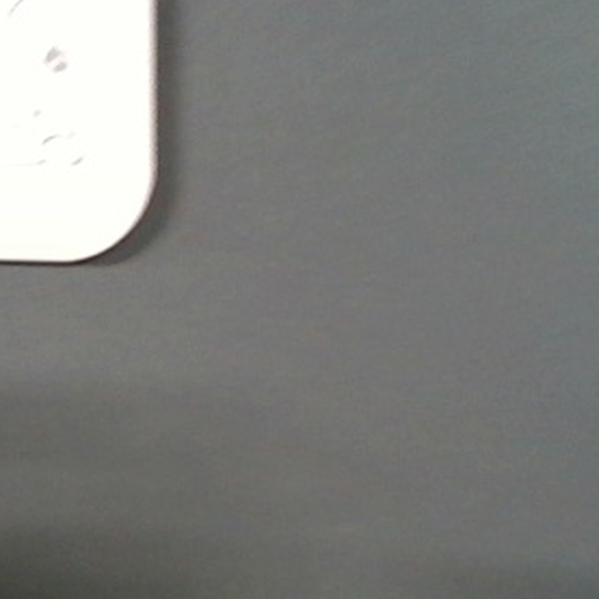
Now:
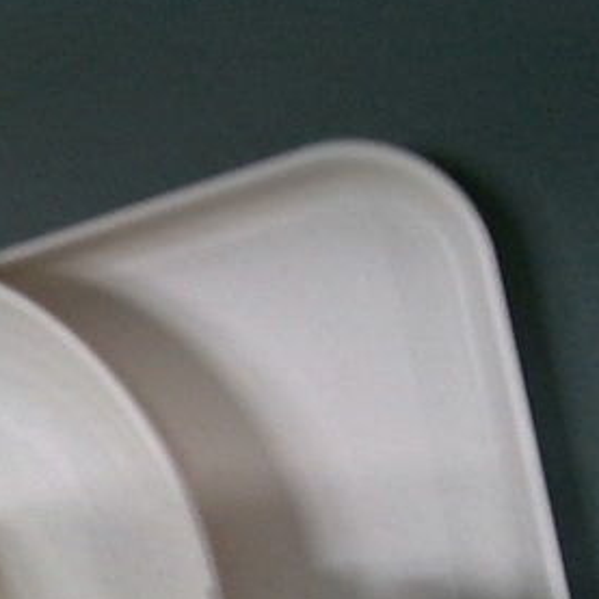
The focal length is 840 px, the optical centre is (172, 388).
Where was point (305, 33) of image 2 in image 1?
out of view
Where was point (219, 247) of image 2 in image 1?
out of view
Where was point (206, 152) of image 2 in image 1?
out of view
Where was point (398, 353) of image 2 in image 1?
out of view
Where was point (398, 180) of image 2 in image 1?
out of view
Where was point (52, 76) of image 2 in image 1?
out of view
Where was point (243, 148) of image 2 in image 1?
out of view
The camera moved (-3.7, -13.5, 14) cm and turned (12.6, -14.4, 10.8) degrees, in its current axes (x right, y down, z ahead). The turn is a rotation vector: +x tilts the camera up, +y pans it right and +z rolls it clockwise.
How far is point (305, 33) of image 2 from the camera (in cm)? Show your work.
Same point in image 1: out of view, so can't triangulate
Depth by eye ≈ 20.2 cm
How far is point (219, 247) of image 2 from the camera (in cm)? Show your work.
Same point in image 1: out of view, so can't triangulate
Depth by eye ≈ 20.9 cm
